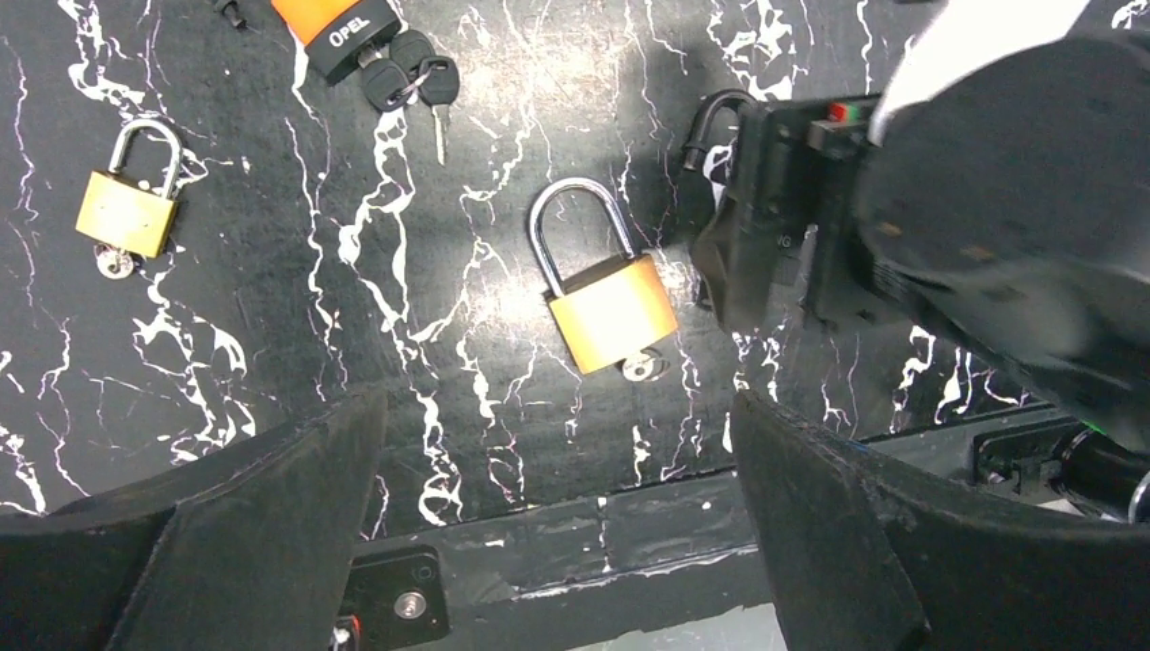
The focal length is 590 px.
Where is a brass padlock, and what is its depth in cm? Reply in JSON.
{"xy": [612, 312], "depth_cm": 34.2}
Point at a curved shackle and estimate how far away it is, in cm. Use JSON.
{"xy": [568, 183], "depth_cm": 33.0}
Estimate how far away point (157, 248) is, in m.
0.29
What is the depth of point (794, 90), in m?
0.34
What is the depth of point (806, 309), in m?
0.25
